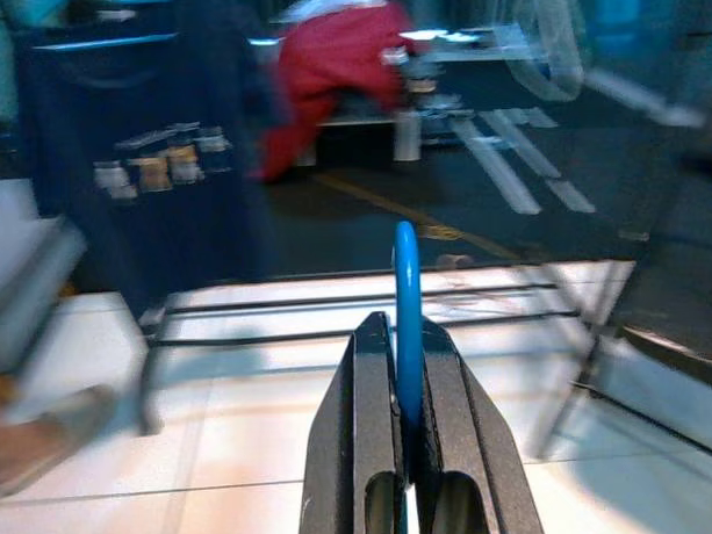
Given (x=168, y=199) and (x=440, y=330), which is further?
(x=168, y=199)

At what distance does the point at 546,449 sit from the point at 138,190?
840mm

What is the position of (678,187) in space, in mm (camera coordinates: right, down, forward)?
(561, -138, 818)

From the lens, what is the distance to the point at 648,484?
2.822ft

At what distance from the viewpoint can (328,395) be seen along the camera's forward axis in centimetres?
8.4

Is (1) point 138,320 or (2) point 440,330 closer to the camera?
(2) point 440,330

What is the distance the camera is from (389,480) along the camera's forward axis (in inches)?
2.63

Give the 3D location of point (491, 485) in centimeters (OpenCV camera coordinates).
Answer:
(1.9, 3.1, 6.8)

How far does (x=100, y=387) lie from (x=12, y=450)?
190mm

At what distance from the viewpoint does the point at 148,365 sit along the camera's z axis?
3.011 ft

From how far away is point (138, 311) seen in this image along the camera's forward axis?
2.652ft

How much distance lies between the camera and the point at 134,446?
0.911 meters

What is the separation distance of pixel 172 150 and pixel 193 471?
1.902ft

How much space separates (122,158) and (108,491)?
23.39 inches

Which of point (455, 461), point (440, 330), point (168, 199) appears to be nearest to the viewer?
point (455, 461)

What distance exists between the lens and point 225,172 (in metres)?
0.774

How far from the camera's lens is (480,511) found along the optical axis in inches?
2.63

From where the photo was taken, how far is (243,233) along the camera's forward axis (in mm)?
839

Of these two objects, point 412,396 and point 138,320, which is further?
point 138,320

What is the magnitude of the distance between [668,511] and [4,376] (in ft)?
4.240

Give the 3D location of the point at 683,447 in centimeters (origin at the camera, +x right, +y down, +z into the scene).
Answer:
(63.5, 35.0, 91.9)

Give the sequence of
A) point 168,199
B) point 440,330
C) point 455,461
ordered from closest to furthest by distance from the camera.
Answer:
point 455,461 → point 440,330 → point 168,199

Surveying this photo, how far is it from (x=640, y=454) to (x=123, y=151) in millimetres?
1050
